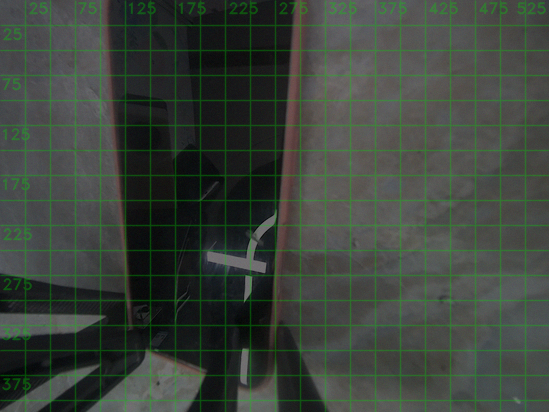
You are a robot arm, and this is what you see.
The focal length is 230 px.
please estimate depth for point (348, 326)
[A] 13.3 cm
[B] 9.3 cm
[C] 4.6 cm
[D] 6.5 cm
B

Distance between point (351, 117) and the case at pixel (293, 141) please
2.0 cm

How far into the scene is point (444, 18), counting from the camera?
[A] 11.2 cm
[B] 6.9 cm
B

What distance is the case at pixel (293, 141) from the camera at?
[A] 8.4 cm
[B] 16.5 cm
A

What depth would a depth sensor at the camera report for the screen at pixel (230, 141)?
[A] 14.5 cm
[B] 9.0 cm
B

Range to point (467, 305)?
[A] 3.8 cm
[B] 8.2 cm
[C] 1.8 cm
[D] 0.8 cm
B

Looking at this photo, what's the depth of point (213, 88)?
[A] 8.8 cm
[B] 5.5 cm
A

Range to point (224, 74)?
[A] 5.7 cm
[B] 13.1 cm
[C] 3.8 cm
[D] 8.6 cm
D

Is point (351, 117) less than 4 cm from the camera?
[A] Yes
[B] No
B

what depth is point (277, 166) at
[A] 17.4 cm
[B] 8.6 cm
B

